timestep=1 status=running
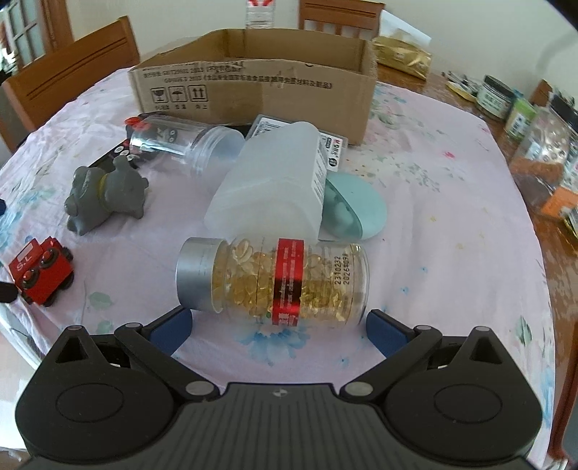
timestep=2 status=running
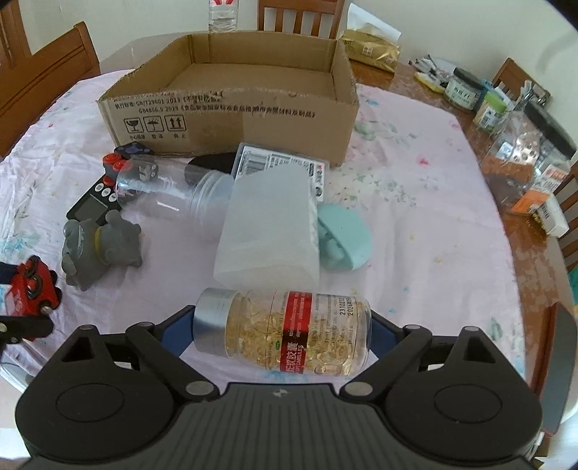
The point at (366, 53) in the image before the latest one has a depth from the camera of 29.1 cm.
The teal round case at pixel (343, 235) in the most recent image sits 19.6 cm from the camera.
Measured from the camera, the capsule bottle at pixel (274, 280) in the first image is 11.9 cm away.
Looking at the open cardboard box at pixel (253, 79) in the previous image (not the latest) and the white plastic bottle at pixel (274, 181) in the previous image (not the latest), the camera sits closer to the white plastic bottle.
